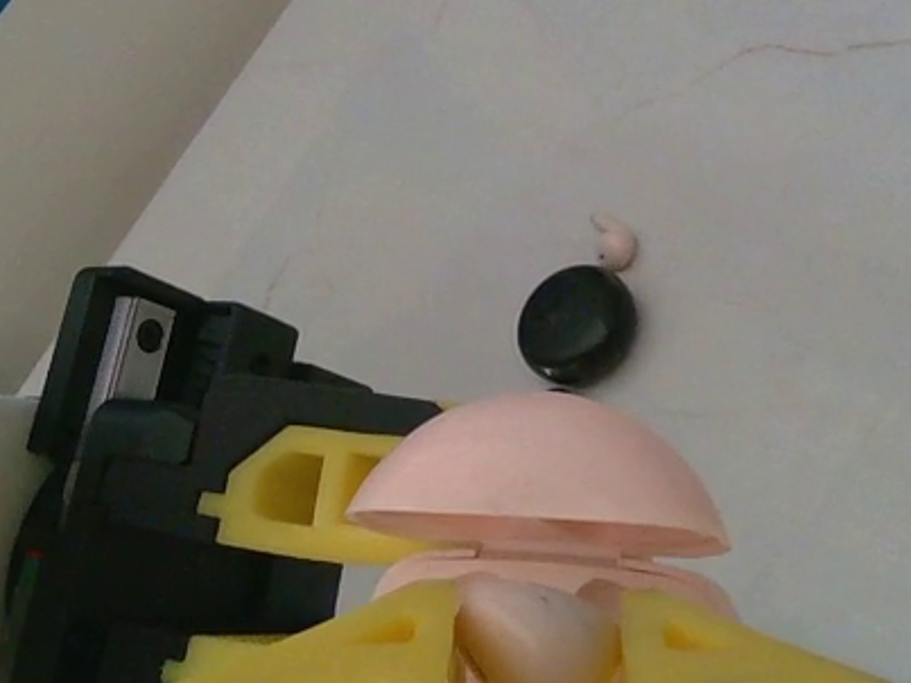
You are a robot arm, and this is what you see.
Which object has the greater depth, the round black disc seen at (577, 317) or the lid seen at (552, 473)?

Farther: the round black disc

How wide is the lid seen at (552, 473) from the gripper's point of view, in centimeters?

Looks like 2 cm.

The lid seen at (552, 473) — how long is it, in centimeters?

About 4 cm.

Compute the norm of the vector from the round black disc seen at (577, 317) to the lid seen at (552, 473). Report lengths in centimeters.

It's about 24 cm.

